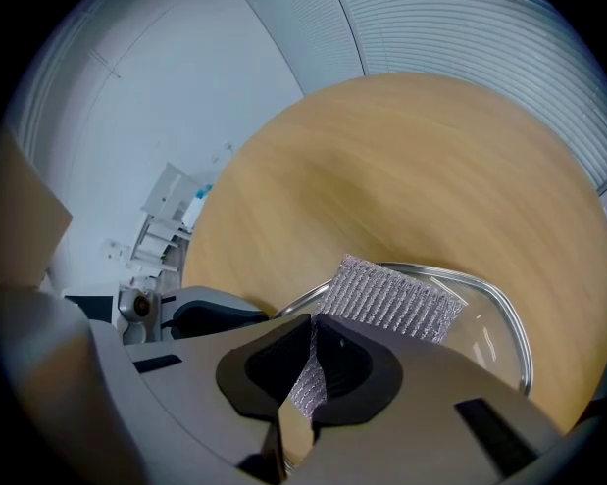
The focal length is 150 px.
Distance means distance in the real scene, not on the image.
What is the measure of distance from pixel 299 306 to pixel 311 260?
0.169 feet

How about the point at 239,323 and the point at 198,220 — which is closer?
the point at 239,323

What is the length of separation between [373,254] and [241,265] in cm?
17.9

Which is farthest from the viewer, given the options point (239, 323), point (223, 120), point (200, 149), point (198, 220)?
point (200, 149)

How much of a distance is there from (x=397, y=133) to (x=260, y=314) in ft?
1.009

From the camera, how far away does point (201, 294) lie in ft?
0.458

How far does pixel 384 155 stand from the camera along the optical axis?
0.169m

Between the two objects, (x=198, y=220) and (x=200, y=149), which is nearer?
(x=198, y=220)

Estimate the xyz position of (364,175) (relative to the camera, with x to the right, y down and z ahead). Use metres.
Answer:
(0.078, -0.087, 0.172)

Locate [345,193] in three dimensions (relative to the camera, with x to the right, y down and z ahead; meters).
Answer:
(0.052, -0.062, 0.175)

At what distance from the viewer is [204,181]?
193.0 centimetres

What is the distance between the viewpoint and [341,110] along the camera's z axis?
0.253 m

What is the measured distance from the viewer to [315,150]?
23.2cm

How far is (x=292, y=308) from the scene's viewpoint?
14.5 centimetres

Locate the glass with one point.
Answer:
(483,332)

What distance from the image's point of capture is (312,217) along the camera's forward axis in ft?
0.605

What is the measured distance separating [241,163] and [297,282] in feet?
1.124

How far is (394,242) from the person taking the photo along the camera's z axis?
13.1 cm
